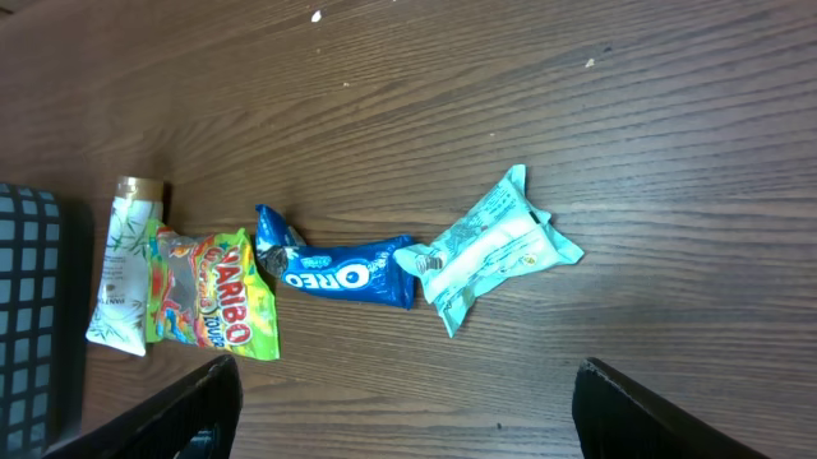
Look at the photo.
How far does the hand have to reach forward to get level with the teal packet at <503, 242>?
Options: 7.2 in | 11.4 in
7.2 in

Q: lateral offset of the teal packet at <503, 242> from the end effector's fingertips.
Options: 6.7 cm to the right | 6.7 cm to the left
6.7 cm to the right

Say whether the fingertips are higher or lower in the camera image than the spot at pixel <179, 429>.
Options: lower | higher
higher

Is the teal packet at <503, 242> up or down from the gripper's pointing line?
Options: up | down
down

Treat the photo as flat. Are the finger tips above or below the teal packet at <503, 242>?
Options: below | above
below

